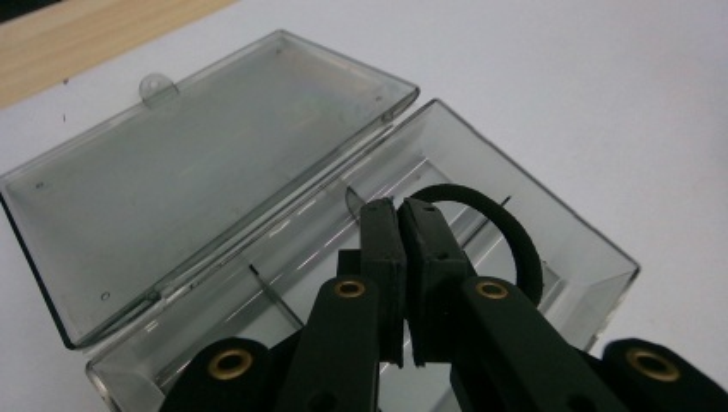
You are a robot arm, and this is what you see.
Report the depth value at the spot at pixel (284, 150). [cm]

17.7 centimetres.

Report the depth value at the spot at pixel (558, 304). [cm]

20.1 centimetres.

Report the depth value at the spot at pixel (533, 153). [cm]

24.5 centimetres.

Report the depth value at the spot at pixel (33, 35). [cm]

23.5 centimetres.

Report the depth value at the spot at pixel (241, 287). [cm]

16.8 centimetres.

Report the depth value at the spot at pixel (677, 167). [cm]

25.4 centimetres.

